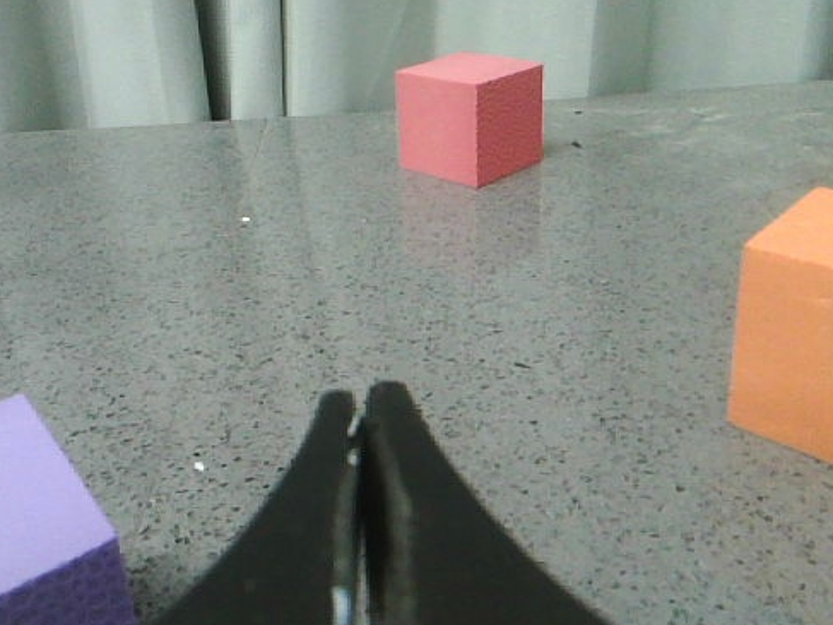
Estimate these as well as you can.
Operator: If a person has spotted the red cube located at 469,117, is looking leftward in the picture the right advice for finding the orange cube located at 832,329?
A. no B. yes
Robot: A
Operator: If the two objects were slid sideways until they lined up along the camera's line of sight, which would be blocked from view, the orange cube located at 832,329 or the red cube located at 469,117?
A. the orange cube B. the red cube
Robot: B
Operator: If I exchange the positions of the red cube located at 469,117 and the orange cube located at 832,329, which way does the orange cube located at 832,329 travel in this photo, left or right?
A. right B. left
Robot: B
